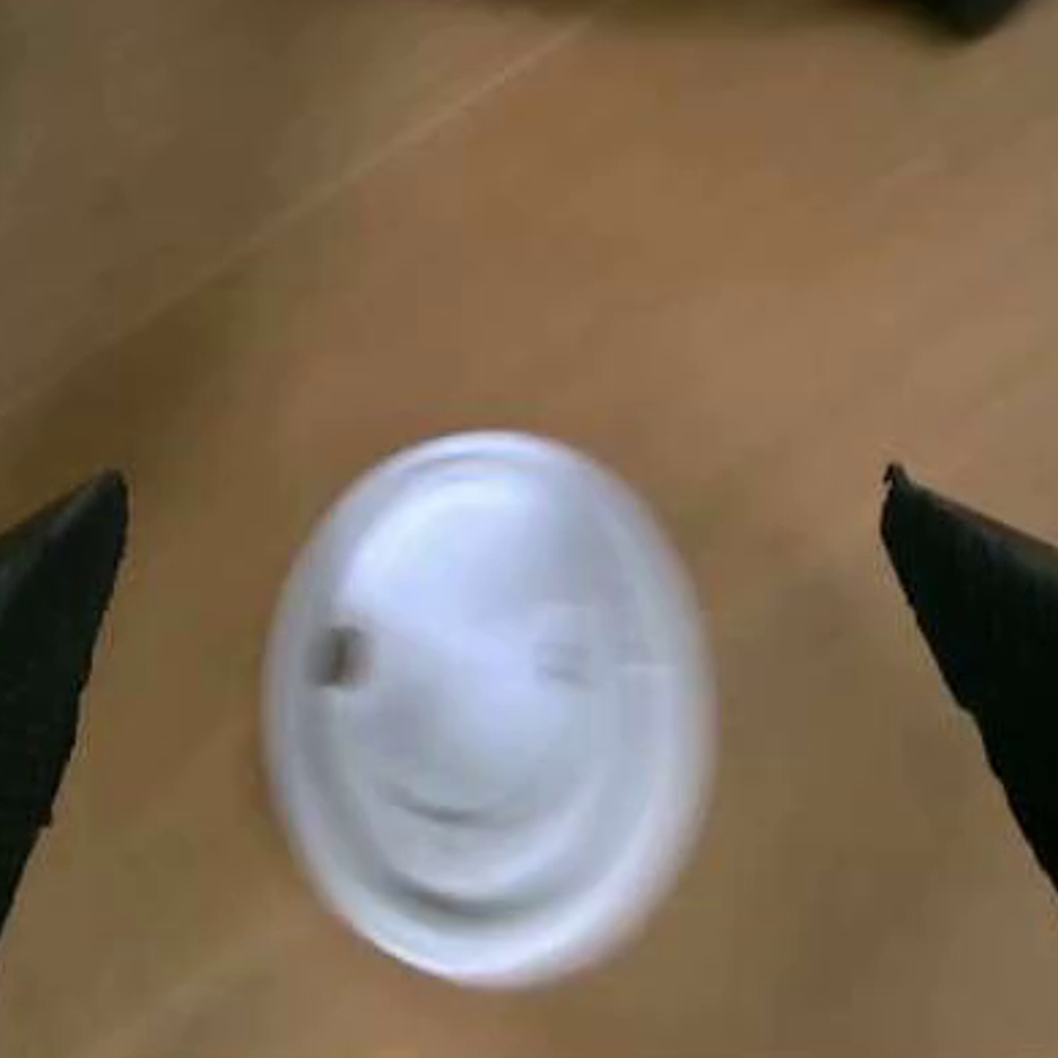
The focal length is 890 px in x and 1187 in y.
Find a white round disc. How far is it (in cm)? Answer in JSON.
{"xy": [489, 706], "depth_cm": 20.1}
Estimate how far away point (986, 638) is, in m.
0.100
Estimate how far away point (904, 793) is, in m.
0.185
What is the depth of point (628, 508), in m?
0.210
